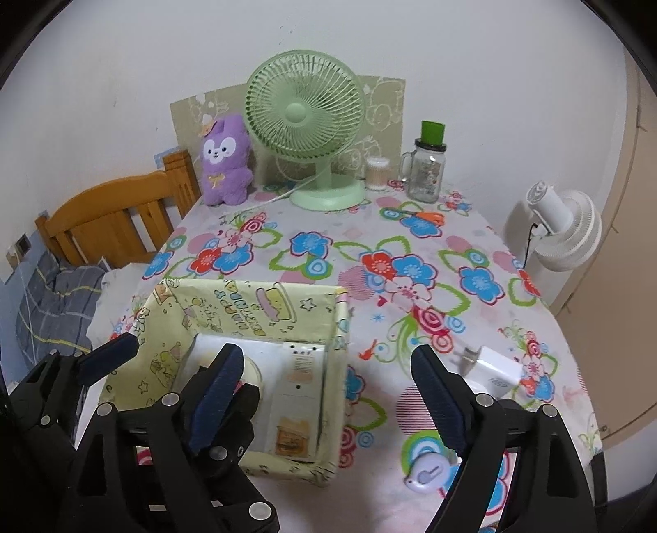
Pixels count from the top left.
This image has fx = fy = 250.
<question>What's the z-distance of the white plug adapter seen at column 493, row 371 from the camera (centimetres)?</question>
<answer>~20 cm</answer>
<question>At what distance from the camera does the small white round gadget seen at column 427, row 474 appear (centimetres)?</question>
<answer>~16 cm</answer>
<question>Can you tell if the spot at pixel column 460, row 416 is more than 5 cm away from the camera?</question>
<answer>Yes</answer>
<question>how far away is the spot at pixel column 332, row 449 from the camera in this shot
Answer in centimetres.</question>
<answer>~12 cm</answer>
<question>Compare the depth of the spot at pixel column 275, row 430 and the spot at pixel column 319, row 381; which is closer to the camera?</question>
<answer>The spot at pixel column 275, row 430</answer>
